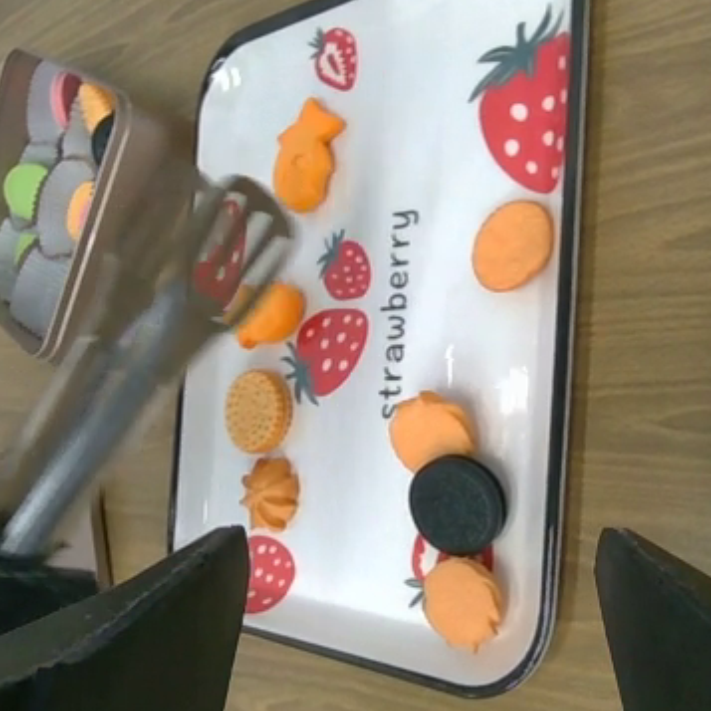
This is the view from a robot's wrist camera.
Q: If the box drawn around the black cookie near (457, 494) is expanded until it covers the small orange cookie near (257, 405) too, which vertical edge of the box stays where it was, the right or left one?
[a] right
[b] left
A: a
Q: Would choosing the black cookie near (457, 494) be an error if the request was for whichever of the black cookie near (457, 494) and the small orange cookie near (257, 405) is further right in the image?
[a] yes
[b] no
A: b
